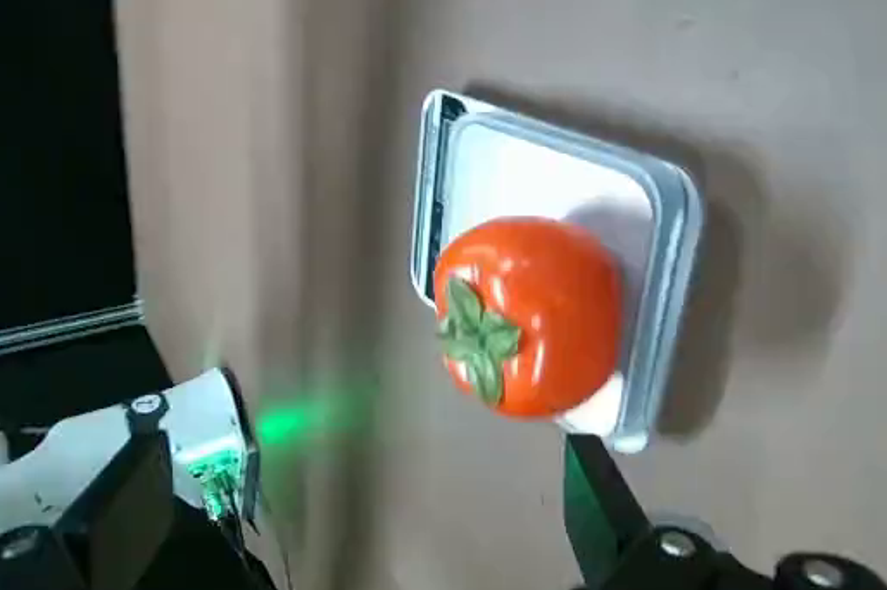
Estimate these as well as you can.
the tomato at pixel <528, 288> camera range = 26 cm
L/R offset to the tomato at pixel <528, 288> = 5 cm right
